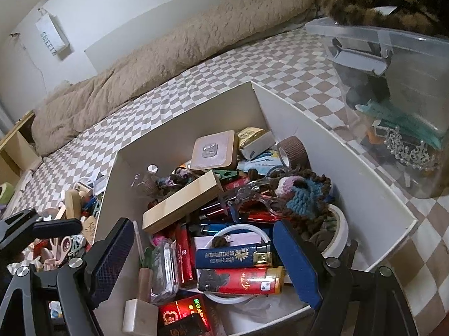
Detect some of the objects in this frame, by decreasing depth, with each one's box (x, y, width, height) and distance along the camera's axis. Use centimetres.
1. wooden block: [75, 181, 18, 15]; 49.1 cm
2. wooden block: [142, 171, 80, 63]; 24.8 cm
3. brown tape roll: [277, 136, 32, 33]; 23.6 cm
4. red lighter: [175, 224, 22, 64]; 18.5 cm
5. blue lighter: [195, 243, 78, 26]; 15.8 cm

